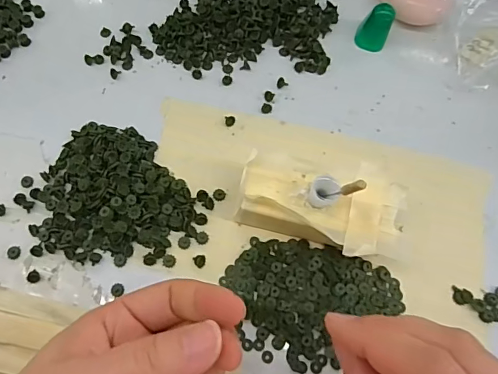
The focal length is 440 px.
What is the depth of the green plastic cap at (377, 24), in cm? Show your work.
Edges: (384, 2), (365, 51)
True span ~ 3.5 cm
Apparent span = sqrt((384 - 365)**2 + (51 - 2)**2) = 53 px
Distance = focal length * true span / apparent span = 440 * 3.5 / 53 = 29.1 cm
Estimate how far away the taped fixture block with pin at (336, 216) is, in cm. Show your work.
Edges: (239, 192), (404, 209)
True span ~ 9.0 cm
Apparent span = sqrt((404 - 239)**2 + (209 - 192)**2) = 166 px
Distance = focal length * true span / apparent span = 440 * 9.0 / 166 = 23.9 cm
